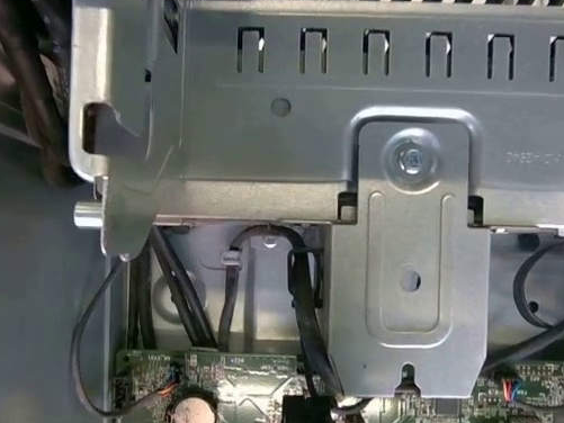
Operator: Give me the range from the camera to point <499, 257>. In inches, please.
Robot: I'd estimate 9 in.
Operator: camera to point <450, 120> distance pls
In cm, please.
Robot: That's 14 cm.
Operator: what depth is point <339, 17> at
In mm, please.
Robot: Depth: 139 mm.
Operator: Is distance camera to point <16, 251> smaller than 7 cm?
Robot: No.
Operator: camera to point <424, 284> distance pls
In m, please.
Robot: Its depth is about 0.13 m.
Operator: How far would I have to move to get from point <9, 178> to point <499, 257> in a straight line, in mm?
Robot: Close to 221 mm.
